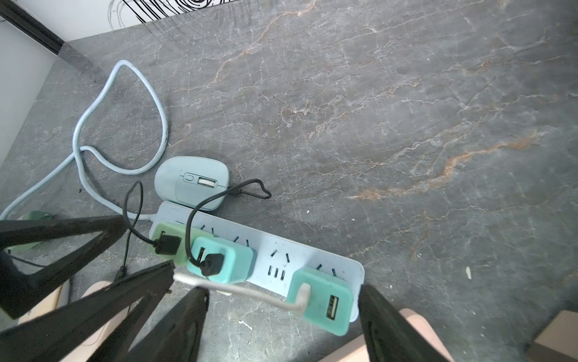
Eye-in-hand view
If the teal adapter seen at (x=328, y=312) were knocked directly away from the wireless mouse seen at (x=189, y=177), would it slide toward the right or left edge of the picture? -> Right
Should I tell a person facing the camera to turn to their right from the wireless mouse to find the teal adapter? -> No
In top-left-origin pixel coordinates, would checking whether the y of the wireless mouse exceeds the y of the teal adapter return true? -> No
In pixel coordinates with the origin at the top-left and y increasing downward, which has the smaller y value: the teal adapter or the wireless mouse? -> The wireless mouse
